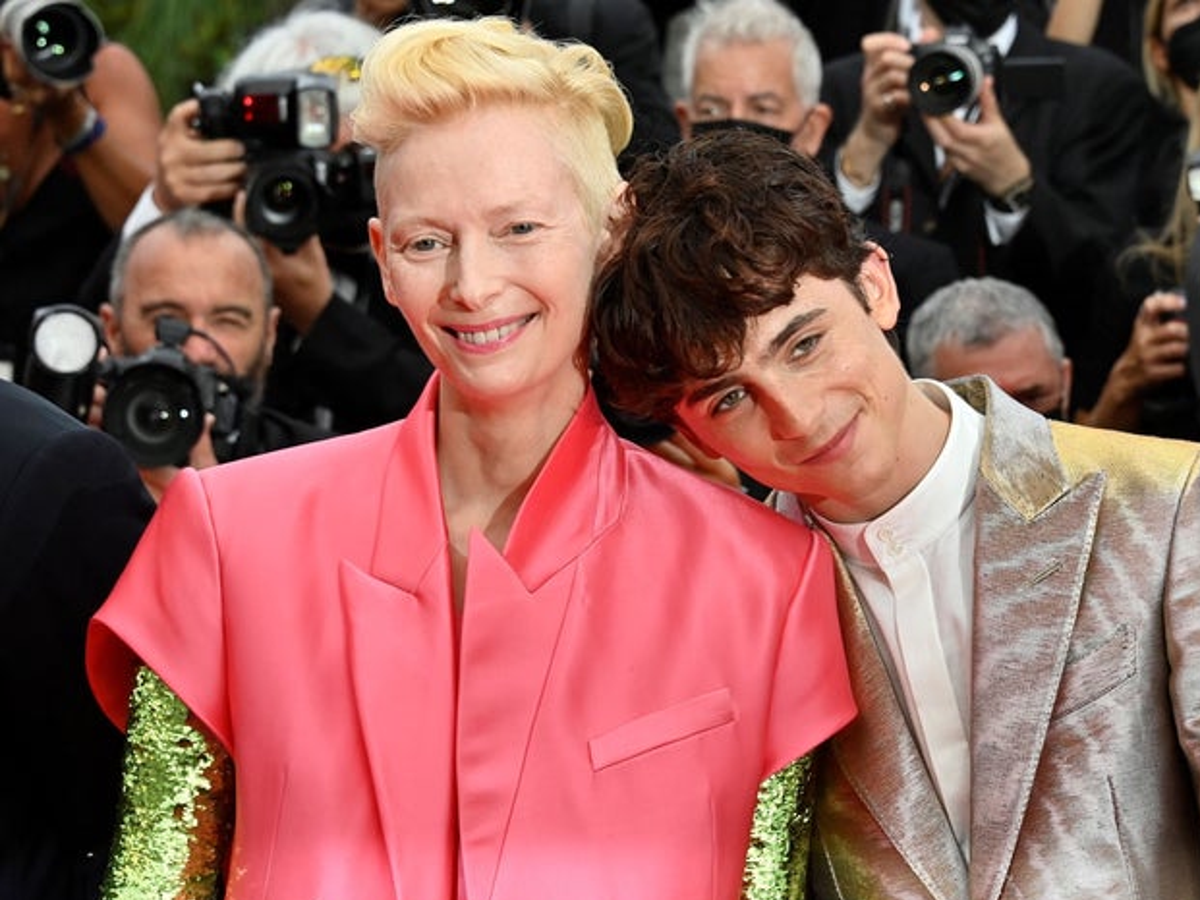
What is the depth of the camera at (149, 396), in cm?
374.8
